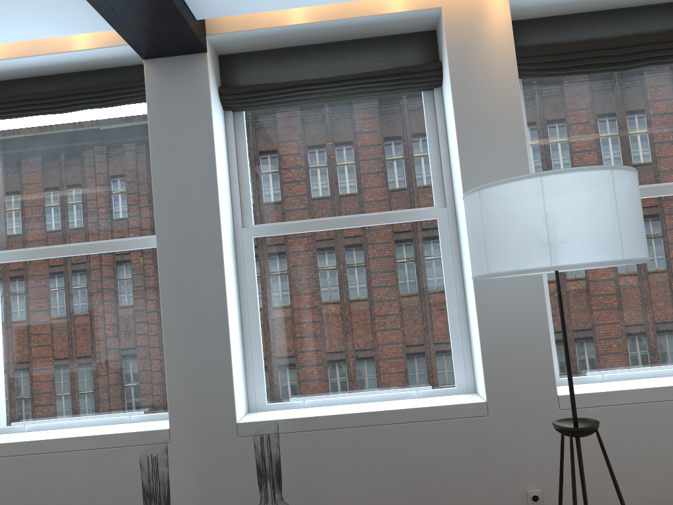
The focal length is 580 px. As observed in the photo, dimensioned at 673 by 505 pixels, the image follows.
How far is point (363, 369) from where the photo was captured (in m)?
3.68

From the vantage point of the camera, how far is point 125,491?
3.37m

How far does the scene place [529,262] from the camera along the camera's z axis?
2.17 metres

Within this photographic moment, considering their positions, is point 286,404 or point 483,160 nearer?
point 483,160

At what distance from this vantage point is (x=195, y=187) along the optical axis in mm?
3483

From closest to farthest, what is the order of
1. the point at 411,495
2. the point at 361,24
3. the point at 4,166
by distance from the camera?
1. the point at 411,495
2. the point at 361,24
3. the point at 4,166

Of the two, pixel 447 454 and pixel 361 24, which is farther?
pixel 361 24

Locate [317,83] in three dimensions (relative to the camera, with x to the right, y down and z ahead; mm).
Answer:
(-122, -1068, 3678)

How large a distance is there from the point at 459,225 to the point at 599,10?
5.42 feet

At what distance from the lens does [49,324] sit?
3.81 m

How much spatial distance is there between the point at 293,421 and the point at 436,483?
2.87 ft

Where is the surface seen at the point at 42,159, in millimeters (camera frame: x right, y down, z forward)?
(-1988, -629, 3939)

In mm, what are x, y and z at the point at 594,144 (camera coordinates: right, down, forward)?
(1654, -693, 3737)

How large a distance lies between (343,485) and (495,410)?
0.96 m

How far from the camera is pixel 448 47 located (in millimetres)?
3461

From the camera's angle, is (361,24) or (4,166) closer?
(361,24)

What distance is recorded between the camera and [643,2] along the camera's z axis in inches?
144

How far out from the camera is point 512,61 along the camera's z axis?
3431 millimetres

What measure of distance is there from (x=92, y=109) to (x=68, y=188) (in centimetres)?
56

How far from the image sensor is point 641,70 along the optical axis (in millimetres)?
3757

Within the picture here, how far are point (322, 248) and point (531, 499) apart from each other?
189 cm

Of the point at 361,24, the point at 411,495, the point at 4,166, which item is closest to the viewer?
the point at 411,495

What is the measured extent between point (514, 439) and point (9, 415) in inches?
125
